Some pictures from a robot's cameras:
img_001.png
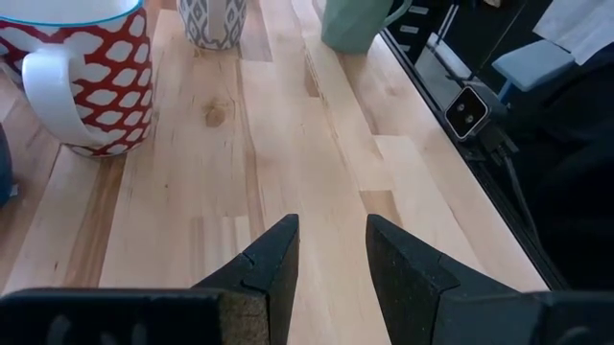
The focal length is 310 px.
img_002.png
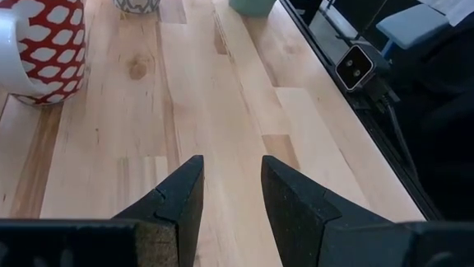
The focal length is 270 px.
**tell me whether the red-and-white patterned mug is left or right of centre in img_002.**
Left.

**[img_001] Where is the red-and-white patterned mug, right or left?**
Left.

